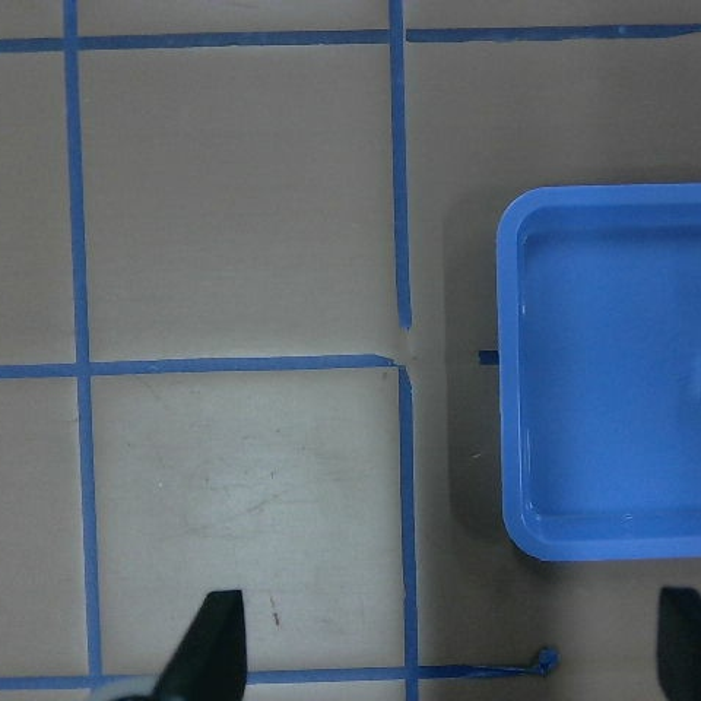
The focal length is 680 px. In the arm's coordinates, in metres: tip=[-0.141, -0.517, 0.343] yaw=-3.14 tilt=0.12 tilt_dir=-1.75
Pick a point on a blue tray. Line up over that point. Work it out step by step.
Blue tray: at (630, 284)
Going straight down, the gripper lands at: (413, 432)
Gap right in the picture: about 0.164 m
Gap up in the picture: about 0.109 m
Picture right, in the arm's axes = (cos(yaw), sin(yaw)) = (cos(-3.14), sin(-3.14)) = (-1.000, -0.002)
Picture up, in the arm's axes = (-sin(yaw), cos(yaw)) = (0.002, -1.000)
Move = gap right * picture right + gap up * picture up = 0.164 * (-1.000, -0.002) + 0.109 * (0.002, -1.000) = (-0.164, -0.109) m
Goal = tip + move = (-0.141, -0.517) + (-0.164, -0.109) = (-0.305, -0.626) m
Distance to move = sqrt((-0.164)^2 + (-0.109)^2) = 0.197 m
Lined up before the move (within 0.02 m)? 0.197 >= 0.02, so no
